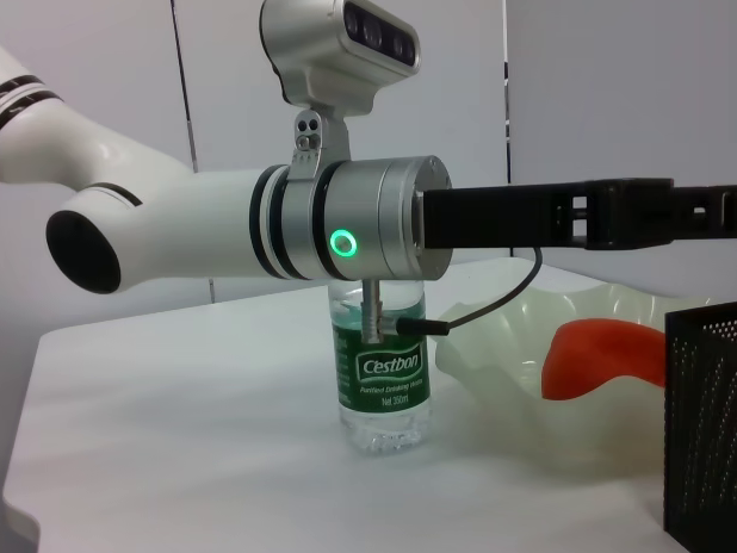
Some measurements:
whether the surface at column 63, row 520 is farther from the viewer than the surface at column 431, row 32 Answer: nope
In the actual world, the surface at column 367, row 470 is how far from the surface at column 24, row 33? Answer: Straight line: 62 centimetres.
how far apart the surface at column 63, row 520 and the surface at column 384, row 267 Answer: Around 24 centimetres.
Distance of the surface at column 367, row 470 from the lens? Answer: It's 43 centimetres away.
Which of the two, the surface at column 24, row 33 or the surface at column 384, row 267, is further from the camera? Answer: I'd go with the surface at column 24, row 33.
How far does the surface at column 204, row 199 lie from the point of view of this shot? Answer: The surface at column 204, row 199 sits about 36 centimetres away.
